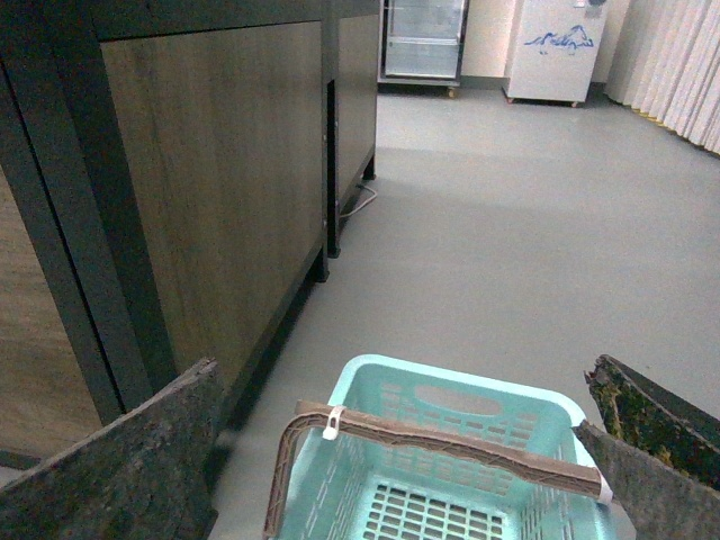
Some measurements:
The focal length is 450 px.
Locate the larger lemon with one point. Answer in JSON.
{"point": null}
Please identify which of the basket seen at [449, 389] and the point at [84, 269] is nearest the camera. Answer in JSON.
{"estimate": "point at [84, 269]"}
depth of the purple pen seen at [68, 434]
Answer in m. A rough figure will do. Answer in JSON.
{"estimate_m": null}
the depth at the point at [100, 204]? Answer in m. A rough figure will do. Answer in JSON.
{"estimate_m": 0.31}
